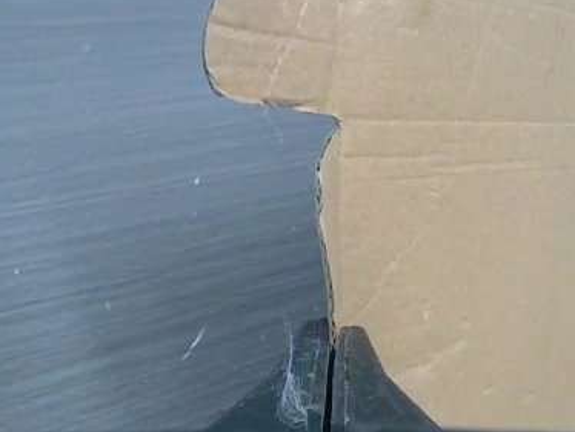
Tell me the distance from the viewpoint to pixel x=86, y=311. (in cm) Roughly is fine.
Depth: 36 centimetres.
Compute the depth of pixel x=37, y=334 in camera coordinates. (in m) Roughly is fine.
0.34 metres or so.
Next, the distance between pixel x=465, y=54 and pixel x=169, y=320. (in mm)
243 millimetres
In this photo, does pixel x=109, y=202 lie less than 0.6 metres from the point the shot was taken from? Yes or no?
yes
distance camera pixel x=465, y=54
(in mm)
Somewhere near 196 millimetres.
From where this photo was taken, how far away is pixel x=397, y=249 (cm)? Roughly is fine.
19 centimetres.
